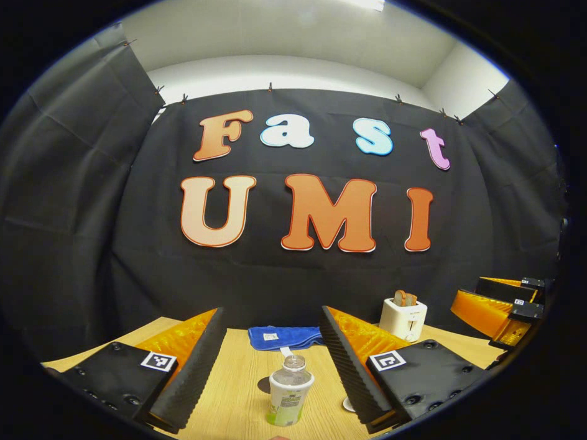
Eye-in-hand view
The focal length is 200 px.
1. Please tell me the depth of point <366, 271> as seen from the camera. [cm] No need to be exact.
72 centimetres.
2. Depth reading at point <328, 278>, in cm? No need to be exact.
71 centimetres.
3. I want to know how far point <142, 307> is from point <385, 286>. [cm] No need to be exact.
108 centimetres.
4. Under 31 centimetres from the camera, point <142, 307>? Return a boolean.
False
